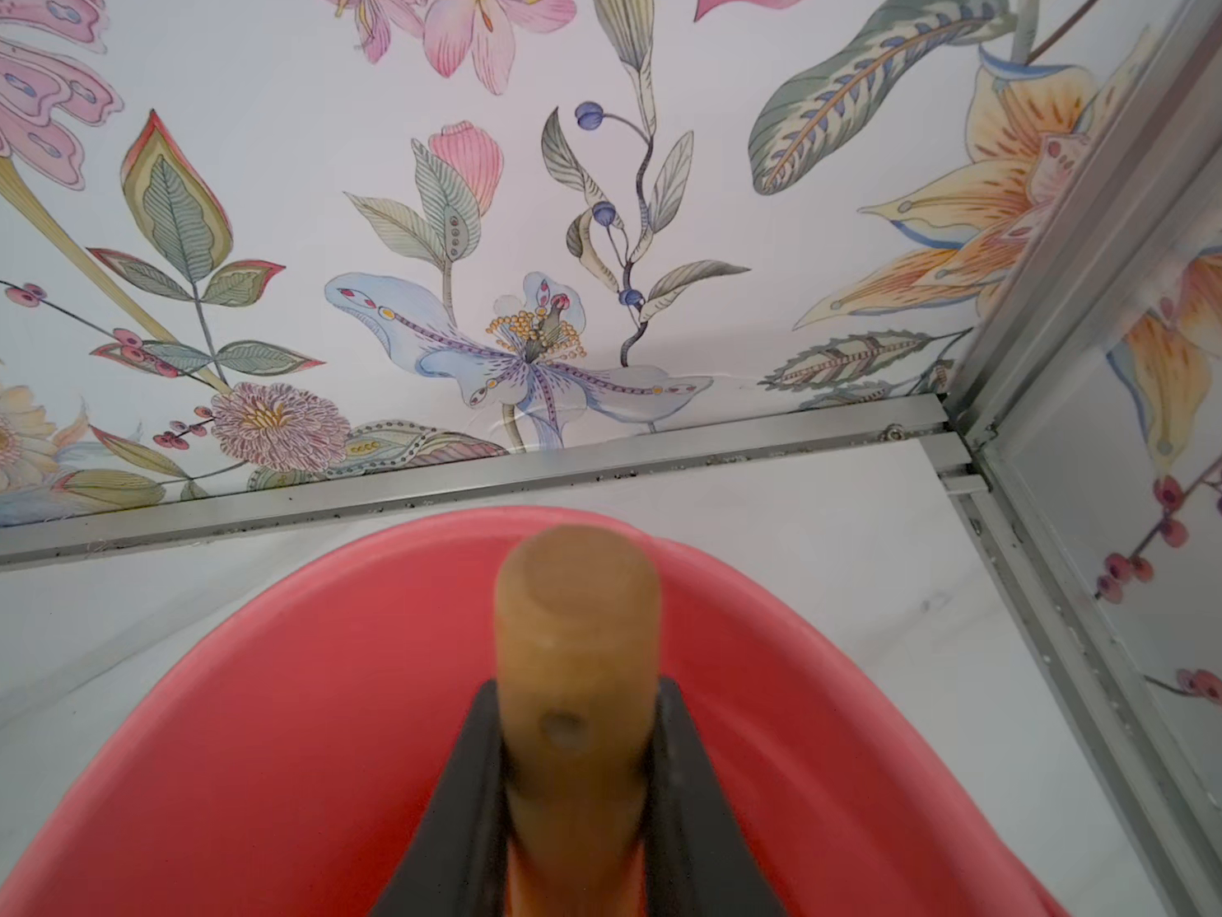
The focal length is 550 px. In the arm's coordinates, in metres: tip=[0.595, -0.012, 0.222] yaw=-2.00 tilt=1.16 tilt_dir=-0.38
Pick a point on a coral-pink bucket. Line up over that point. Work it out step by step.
Coral-pink bucket: at (251, 795)
Going straight down, the gripper lands at: (574, 717)
Error right in the picture ≈ -0.098 m
Error up in the picture ≈ -0.003 m
Picture right, in the arm's axes = (cos(yaw), sin(yaw)) = (cos(-2.00), sin(-2.00)) = (-0.416, -0.909)
Picture up, in the arm's axes = (-sin(yaw), cos(yaw)) = (0.909, -0.416)
Move = error right × picture right + error up × picture up = -0.098 × (-0.416, -0.909) + (-0.003) × (0.909, -0.416) = (0.038, 0.090) m
Target = tip + move = (0.595, -0.012) + (0.038, 0.090) = (0.633, 0.078) m
Length of the move = √(0.038² + 0.090²) = 0.098 m
Lined up before moving (within 0.02 m)? 0.098 ≥ 0.02, so no
